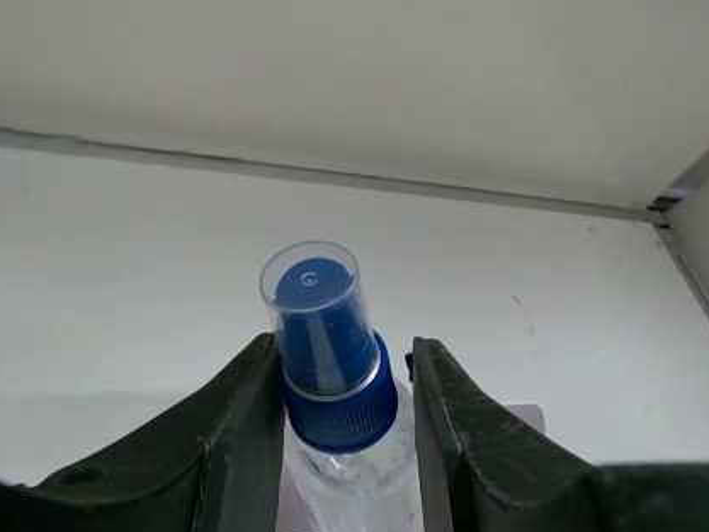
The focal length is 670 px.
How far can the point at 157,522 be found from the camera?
0.07m

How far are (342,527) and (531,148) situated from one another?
22.23 inches

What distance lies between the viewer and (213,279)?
0.47 m

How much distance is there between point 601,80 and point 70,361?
492 millimetres

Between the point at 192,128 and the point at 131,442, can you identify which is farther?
the point at 192,128

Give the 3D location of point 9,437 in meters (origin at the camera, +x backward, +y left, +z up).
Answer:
(-0.358, 0.184, -0.092)

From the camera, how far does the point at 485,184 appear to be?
68.6cm

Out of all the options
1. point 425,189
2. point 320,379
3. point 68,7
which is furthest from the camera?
point 425,189

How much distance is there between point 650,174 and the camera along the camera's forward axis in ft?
2.44

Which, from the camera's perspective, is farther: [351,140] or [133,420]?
[351,140]

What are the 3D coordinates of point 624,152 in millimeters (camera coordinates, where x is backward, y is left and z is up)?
(-694, -286, 120)

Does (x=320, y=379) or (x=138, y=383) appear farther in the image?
(x=138, y=383)

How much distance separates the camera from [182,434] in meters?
0.09

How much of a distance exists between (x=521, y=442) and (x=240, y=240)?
43.7 centimetres

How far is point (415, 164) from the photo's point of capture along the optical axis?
0.64 meters

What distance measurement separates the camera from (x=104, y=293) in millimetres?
433

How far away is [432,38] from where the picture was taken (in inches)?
20.25

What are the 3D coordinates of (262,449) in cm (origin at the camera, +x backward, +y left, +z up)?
(-12.1, 1.7, -3.3)

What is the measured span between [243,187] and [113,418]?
22.1cm

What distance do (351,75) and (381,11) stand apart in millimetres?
60

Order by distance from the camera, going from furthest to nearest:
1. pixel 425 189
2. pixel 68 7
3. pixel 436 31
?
pixel 425 189
pixel 436 31
pixel 68 7

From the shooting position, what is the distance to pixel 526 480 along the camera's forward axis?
7.0 cm

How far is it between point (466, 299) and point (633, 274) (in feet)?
0.78
